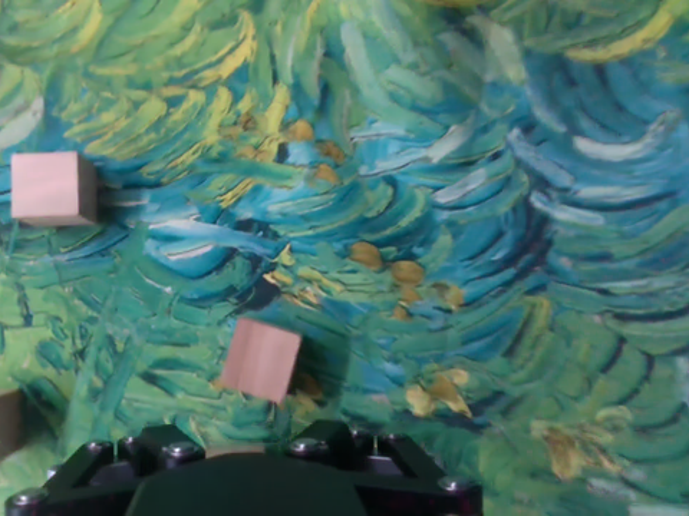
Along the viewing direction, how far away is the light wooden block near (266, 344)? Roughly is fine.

It's roughly 28cm from the lens.

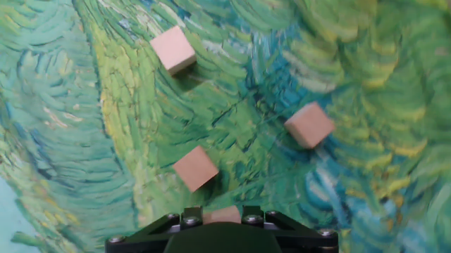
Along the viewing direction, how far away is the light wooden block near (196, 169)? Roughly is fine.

It's roughly 28cm from the lens.

